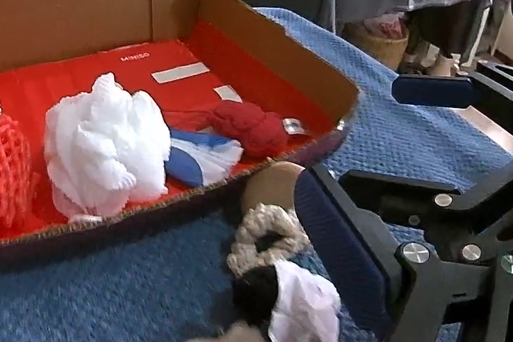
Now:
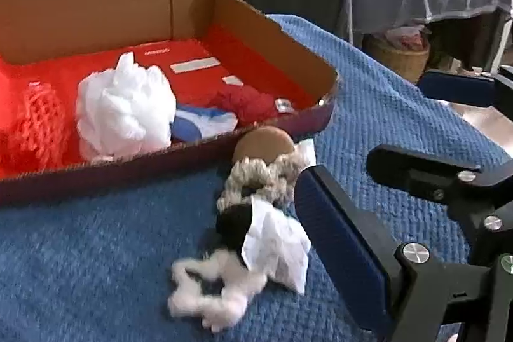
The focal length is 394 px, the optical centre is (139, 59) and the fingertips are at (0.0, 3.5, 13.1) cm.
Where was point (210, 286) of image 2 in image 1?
out of view
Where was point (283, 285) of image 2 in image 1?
out of view
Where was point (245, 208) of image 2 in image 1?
[268, 275]
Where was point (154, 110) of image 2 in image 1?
[144, 148]
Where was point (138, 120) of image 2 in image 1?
[125, 164]
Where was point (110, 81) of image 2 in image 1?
[86, 112]
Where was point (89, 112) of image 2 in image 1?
[62, 154]
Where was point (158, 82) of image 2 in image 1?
[148, 111]
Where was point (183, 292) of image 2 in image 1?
out of view
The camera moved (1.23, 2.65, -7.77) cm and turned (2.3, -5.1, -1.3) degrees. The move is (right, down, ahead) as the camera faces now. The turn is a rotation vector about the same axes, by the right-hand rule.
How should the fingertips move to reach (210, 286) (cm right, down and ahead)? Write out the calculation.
Match in image 1: out of view, so can't triangulate
Depth by eye ≈ 22.8 cm
Right of the camera ≈ 4.7 cm
Down from the camera ≈ 15.2 cm
Offset = (right, down, depth) − fingertips = (4.7, 15.2, 22.8) − (0.0, 3.5, 13.1) = (4.7, 11.7, 9.7) cm
Between the fingers? no
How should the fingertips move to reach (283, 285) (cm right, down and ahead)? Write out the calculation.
Match in image 1: out of view, so can't triangulate
Depth by eye ≈ 22.3 cm
Right of the camera ≈ 9.8 cm
Down from the camera ≈ 15.4 cm
Offset = (right, down, depth) − fingertips = (9.8, 15.4, 22.3) − (0.0, 3.5, 13.1) = (9.8, 11.9, 9.2) cm
Between the fingers? no
